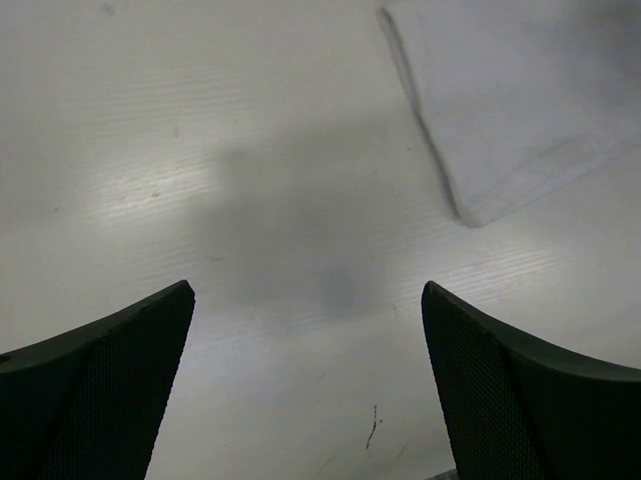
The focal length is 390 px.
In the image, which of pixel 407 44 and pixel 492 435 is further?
pixel 407 44

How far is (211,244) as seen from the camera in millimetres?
275

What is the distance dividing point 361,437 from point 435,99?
277 mm

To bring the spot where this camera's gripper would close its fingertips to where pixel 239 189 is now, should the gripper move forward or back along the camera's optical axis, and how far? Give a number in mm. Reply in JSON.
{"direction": "forward", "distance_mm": 124}

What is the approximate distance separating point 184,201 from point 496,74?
249 mm

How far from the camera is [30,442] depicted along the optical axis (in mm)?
67

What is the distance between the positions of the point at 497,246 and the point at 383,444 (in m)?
0.19

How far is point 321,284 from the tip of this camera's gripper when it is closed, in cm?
14.9

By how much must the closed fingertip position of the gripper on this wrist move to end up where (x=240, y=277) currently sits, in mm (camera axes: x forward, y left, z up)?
(134, 51, -8)

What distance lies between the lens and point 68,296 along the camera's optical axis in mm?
261

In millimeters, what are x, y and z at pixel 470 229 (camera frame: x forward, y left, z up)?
(315, -120, 11)

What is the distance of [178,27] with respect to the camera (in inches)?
9.77

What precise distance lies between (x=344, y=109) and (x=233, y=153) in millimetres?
84

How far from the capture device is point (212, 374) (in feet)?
0.96

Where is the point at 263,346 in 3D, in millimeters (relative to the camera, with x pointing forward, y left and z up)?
(296, 43, -77)

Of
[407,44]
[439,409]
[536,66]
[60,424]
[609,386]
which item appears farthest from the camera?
[439,409]

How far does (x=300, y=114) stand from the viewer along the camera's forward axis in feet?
0.90

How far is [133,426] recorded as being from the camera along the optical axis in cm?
10.1

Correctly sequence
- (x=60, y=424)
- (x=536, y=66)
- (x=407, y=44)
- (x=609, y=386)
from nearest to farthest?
(x=609, y=386)
(x=60, y=424)
(x=407, y=44)
(x=536, y=66)

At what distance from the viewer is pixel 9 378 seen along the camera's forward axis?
0.203 ft

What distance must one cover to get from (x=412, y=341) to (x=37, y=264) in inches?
10.88

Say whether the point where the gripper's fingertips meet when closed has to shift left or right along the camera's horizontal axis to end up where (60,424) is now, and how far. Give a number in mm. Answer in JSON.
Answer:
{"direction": "left", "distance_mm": 43}

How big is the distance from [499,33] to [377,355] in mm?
265

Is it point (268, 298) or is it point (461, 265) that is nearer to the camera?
point (268, 298)

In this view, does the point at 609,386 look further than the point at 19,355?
No

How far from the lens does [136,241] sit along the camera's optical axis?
265 mm

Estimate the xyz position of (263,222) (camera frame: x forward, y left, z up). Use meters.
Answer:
(0.280, 0.040, 0.015)
